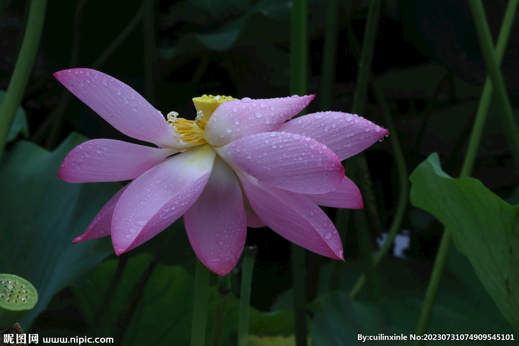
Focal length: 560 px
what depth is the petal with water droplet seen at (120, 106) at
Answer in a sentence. It's about 37.1 cm away.
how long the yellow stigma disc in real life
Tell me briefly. 3.0 cm.
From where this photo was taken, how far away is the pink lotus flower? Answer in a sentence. The camera is 38.2 cm from the pink lotus flower.
